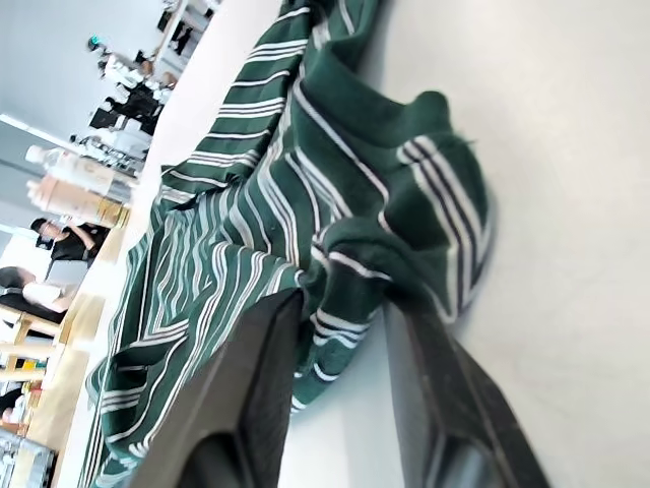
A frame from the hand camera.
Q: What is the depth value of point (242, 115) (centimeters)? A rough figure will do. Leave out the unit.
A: 25
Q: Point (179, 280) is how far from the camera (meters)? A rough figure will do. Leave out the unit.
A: 0.25
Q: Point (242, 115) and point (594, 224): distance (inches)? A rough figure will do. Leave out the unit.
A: 10
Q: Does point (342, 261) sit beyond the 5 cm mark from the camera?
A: yes
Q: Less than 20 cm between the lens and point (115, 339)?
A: no
